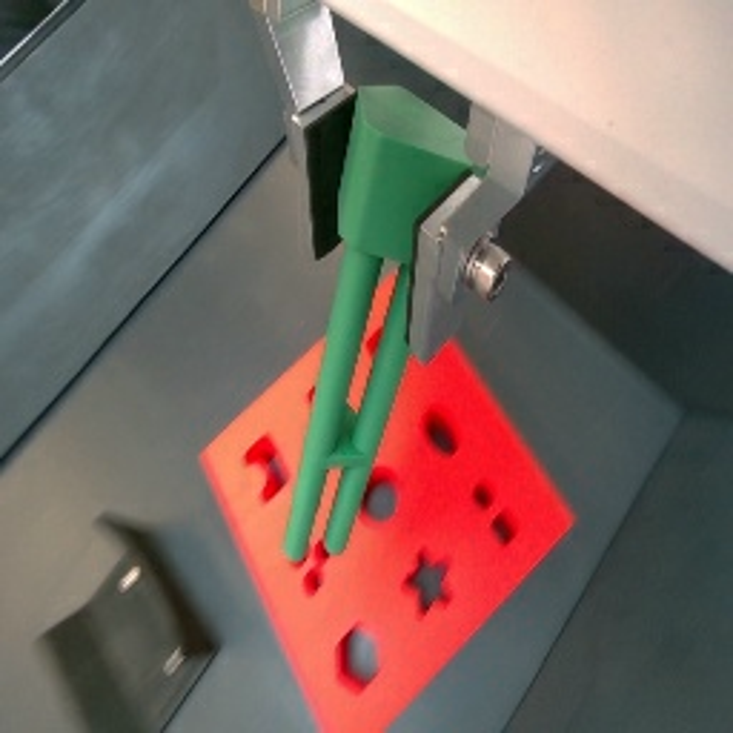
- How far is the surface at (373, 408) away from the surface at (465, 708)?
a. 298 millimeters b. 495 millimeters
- a
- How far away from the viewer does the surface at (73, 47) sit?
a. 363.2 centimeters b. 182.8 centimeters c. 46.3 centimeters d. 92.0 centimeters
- c
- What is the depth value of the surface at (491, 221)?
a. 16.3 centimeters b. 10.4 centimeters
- b
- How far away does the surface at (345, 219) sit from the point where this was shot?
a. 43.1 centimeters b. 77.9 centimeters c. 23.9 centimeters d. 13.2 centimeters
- d
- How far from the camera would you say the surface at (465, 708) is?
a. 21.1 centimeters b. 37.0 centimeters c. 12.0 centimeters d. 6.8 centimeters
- b
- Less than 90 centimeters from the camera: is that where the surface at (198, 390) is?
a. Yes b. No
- a
